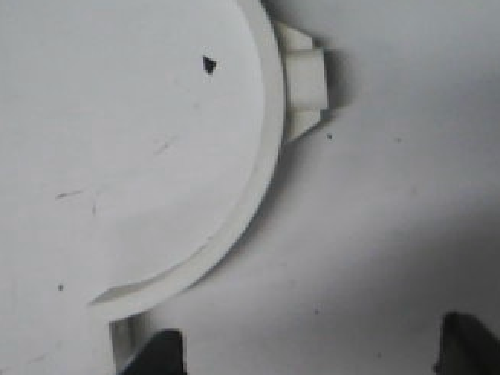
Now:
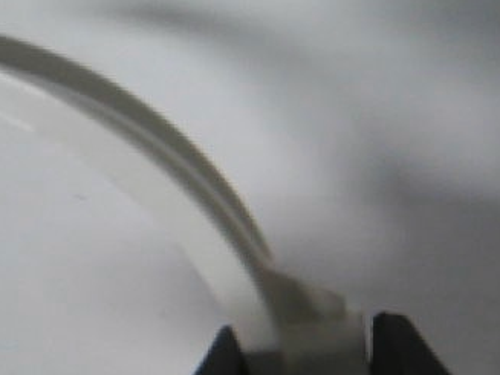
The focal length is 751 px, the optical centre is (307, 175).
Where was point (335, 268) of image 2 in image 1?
out of view
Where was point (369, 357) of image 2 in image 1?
on the gripper
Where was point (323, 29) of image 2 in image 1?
out of view
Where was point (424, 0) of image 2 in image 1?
out of view
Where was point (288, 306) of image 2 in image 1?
moved
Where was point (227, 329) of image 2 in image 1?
on the gripper
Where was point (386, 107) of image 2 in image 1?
out of view
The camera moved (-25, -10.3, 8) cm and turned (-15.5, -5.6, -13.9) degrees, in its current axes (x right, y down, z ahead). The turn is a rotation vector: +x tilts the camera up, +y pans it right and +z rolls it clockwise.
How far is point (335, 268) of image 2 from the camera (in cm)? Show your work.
Match in image 1: out of view, so can't triangulate
Depth by eye: about 17.8 cm
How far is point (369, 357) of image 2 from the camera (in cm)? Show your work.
Match in image 1: it moves with the camera, so can't triangulate
Depth by eye: about 10.2 cm
